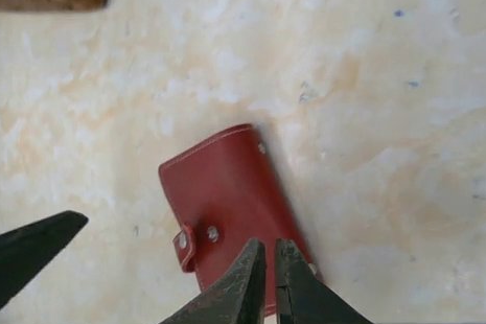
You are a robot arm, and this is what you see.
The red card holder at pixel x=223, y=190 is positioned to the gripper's left.
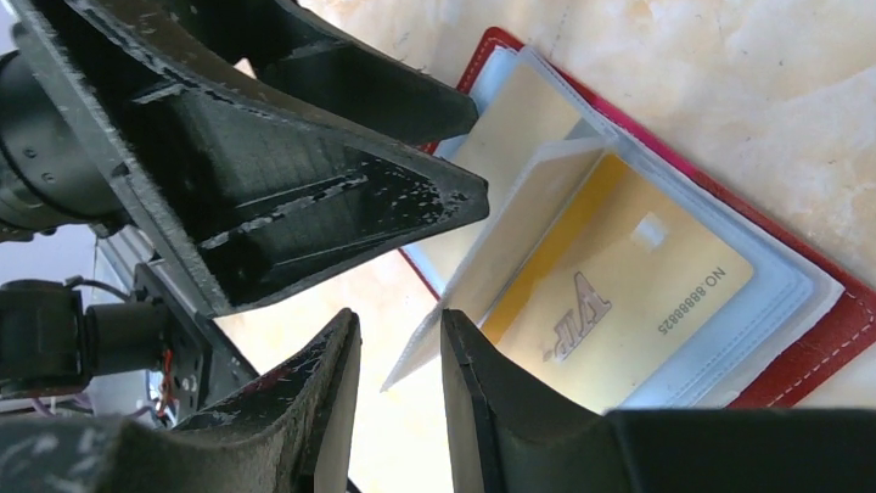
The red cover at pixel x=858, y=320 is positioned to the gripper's right.
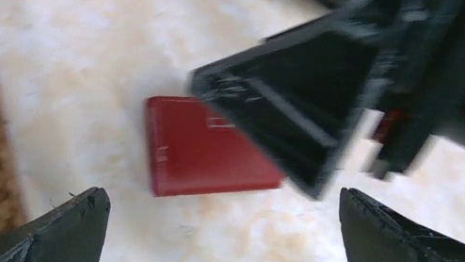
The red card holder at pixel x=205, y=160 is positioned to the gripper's left.
